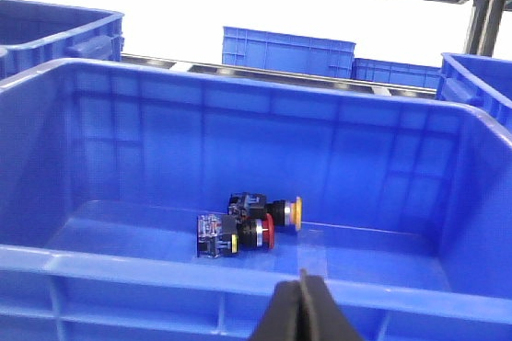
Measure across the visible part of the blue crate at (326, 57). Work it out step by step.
Real size ≈ 42.4 cm
Opposite edges: (223, 45), (351, 61)
Size in the image = √((351 − 223)² + (61 − 45)²) = 129 px
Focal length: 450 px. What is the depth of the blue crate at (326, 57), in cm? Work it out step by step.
Distance from the camera = focal length × real size / size in the image = 450 × 42.4 / 129 = 147.9 cm
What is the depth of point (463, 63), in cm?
76.8
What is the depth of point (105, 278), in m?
0.180
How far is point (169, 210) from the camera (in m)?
0.522
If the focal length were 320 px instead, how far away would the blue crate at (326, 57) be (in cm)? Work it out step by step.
Distance from the camera = focal length × real size / size in the image = 320 × 42.4 / 129 = 105.2 cm
